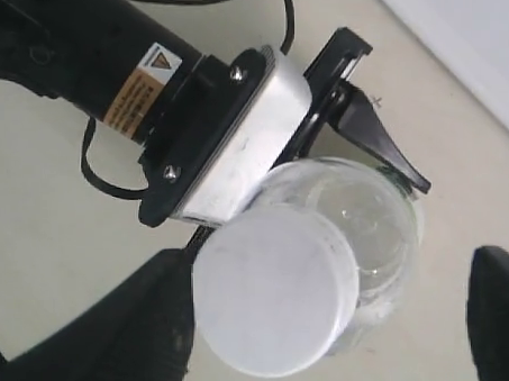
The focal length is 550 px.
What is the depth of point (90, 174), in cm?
32.9
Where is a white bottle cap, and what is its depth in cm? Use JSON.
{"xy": [274, 273], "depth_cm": 13.0}
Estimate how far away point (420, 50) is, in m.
0.360
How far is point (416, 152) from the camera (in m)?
0.359
